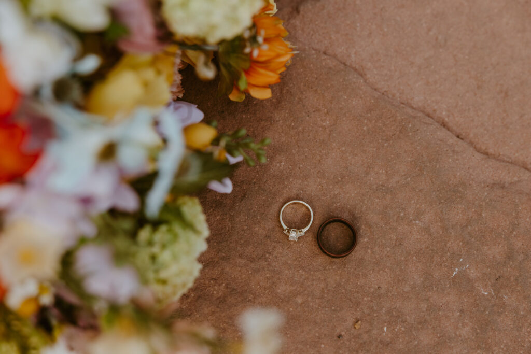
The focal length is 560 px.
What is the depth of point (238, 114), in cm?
37.2
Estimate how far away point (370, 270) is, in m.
0.368
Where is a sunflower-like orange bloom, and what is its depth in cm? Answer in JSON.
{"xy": [266, 56], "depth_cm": 28.4}
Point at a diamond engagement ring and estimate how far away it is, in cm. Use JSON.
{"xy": [294, 231], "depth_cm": 35.9}
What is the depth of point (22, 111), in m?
0.203
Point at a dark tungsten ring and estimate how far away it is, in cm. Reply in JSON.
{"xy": [345, 223], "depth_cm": 36.7}
